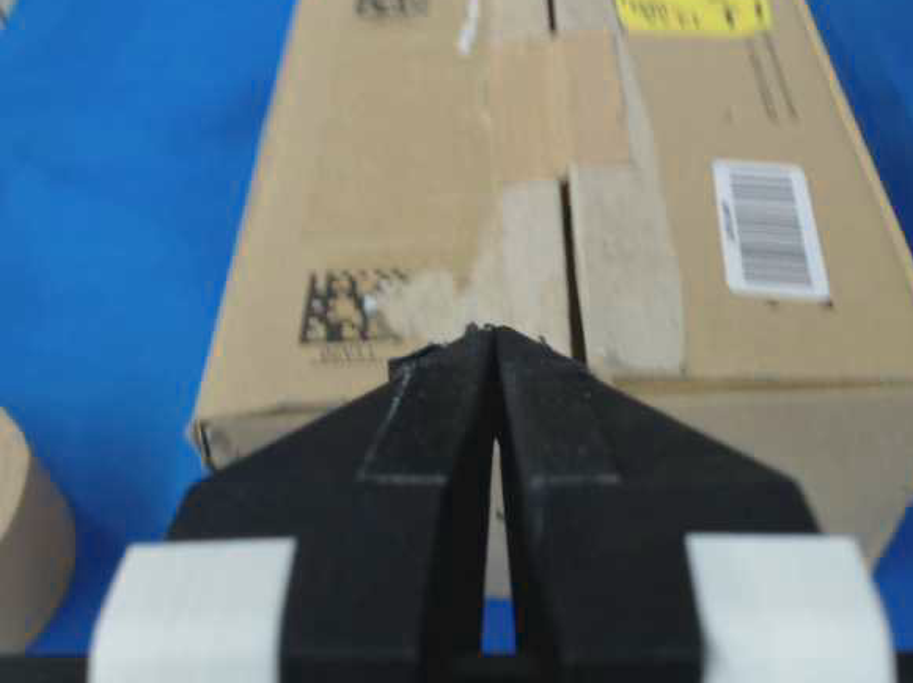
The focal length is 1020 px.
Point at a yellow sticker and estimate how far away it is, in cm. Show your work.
Location: (651, 7)
Edge pixels: (617, 5), (771, 13)
Apparent size = √((771 − 617)² + (13 − 5)²) = 154 px
Physical size ≈ 6.2 cm
Depth = focal length × physical size / apparent size = 1020 × 6.2 / 154 = 41.1 cm
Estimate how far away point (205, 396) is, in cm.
27.8
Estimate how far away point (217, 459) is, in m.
0.285
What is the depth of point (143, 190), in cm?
51.5
